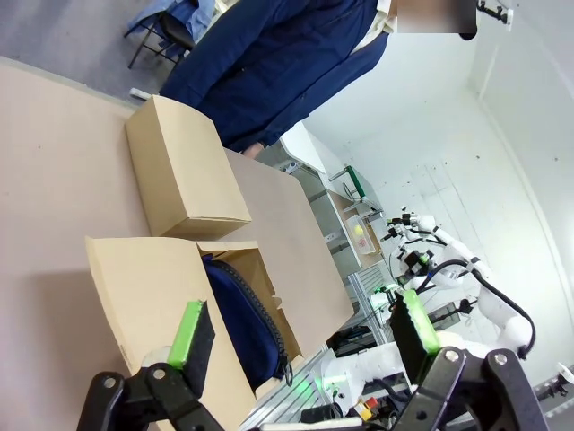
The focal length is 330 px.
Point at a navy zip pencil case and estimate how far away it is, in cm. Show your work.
Location: (243, 318)
Opposite edges: (225, 261), (272, 377)
Span in the image = √((272 - 225)² + (377 - 261)²) = 125 px
Real span ≈ 19.2 cm
Distance from the camera = focal length × real span / span in the image = 330 × 19.2 / 125 = 50.7 cm
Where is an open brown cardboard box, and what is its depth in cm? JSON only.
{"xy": [157, 297], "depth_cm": 32.4}
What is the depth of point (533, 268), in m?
2.702
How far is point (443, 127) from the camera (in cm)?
329.4
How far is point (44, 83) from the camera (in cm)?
38.8
